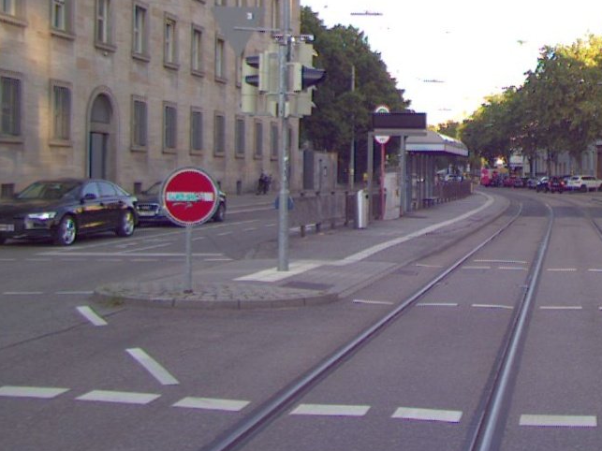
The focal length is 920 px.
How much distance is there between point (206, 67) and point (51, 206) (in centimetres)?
3179

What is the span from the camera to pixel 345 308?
10434 mm

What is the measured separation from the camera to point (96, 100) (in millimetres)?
41405

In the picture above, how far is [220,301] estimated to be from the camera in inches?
415

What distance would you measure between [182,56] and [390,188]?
21.7 m

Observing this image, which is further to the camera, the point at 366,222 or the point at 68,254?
the point at 366,222

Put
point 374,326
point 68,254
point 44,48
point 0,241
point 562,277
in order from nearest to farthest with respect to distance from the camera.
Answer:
point 374,326 → point 562,277 → point 68,254 → point 0,241 → point 44,48

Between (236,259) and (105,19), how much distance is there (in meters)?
28.6

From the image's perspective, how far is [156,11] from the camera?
4622 centimetres

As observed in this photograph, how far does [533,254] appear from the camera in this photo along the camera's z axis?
17700 millimetres

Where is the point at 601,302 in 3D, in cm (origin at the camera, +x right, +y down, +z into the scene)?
(356, 89, 1054)

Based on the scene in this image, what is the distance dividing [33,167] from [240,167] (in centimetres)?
2228

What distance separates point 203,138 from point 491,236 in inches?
1282

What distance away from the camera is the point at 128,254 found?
56.9 feet

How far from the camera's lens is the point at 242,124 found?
2275 inches

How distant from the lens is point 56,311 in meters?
10.3

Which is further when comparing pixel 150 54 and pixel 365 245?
pixel 150 54

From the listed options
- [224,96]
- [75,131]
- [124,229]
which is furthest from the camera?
[224,96]

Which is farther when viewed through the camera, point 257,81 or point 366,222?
point 366,222

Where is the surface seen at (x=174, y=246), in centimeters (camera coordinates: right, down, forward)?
(-241, 38, 1916)

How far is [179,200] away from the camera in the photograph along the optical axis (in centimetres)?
1103

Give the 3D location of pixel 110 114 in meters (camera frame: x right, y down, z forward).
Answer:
(-8.10, -4.73, 42.33)

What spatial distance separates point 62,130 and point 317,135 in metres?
43.7
